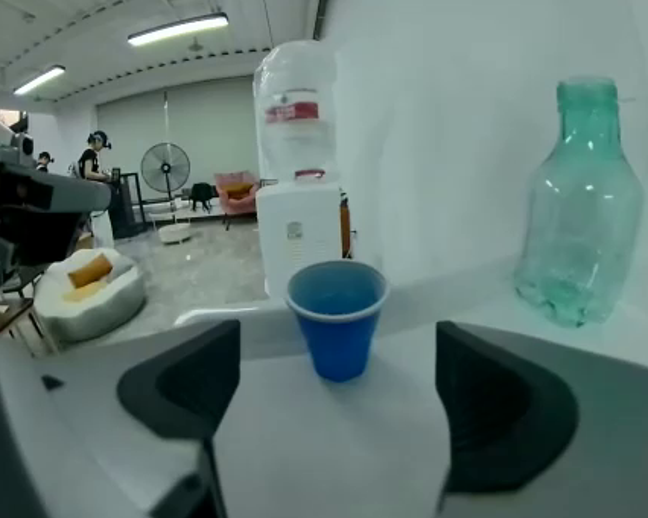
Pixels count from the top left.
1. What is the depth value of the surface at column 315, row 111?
64.2 centimetres.
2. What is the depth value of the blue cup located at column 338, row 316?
14.2 centimetres.
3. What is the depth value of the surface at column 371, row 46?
80.2 centimetres.
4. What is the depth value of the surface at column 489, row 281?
26.6 centimetres.
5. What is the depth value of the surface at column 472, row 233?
48.6 centimetres.
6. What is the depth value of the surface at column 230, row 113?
332.5 centimetres.
